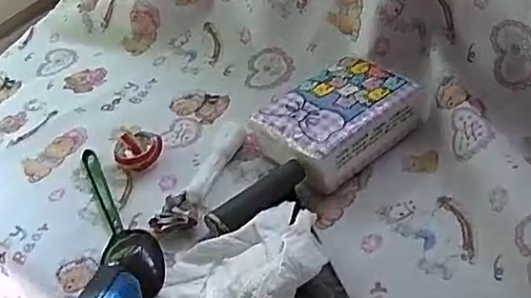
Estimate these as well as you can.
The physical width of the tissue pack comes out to 75 mm.
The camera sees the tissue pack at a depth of 270 mm.
